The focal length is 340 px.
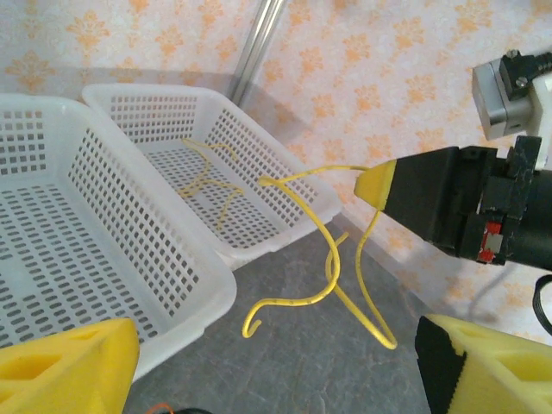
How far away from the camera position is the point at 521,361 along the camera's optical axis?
7.0 cm

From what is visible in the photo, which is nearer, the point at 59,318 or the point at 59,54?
the point at 59,318

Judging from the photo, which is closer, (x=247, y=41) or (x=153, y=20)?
(x=153, y=20)

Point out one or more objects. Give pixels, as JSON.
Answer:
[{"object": "yellow cable", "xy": [332, 259]}, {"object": "loose yellow strand", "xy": [207, 178]}]

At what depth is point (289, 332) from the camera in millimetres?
442

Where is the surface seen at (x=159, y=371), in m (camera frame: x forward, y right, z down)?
(0.338, -0.112, 0.164)

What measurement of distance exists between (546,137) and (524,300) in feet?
1.73

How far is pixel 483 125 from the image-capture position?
0.22m

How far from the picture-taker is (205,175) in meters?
0.60

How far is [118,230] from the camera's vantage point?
40.3cm

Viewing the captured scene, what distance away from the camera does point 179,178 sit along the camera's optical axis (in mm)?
564

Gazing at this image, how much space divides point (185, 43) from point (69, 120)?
0.28 metres

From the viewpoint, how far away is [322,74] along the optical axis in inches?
26.68

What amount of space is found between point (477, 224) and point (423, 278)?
0.55 m

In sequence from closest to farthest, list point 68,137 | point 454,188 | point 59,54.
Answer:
point 454,188
point 68,137
point 59,54

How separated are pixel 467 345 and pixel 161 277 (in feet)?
1.13

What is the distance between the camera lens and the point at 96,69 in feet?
1.70

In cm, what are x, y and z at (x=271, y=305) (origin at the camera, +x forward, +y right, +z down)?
(46.0, -0.1, 13.3)
